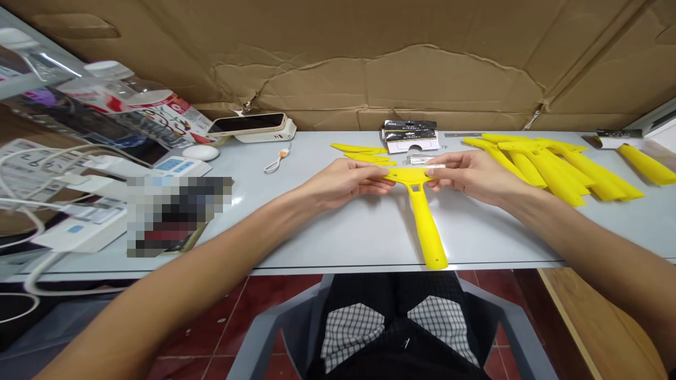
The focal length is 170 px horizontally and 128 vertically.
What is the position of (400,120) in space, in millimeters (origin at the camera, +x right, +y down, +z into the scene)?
(142, -216, 379)

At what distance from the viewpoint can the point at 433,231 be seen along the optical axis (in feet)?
0.666

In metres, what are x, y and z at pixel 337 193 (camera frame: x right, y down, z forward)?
(0.002, 0.006, 0.234)

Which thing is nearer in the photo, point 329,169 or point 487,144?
point 329,169

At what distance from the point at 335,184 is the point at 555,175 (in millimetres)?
368

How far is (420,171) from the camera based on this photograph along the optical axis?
0.234m

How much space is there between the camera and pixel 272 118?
481mm

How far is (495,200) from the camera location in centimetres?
17.9

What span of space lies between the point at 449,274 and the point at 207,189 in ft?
1.876

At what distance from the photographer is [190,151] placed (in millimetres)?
456

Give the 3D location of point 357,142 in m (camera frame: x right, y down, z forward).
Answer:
(0.046, -0.140, 0.394)

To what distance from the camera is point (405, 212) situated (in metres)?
0.266

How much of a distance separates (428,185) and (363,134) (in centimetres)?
25.2

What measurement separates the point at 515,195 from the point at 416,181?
4.85 inches

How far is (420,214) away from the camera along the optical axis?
0.715ft

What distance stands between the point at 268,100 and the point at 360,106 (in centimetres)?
19.5

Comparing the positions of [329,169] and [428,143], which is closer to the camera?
[329,169]

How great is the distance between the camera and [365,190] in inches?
10.65

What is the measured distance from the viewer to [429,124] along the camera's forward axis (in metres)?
0.345

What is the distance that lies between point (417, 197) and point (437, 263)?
113 mm
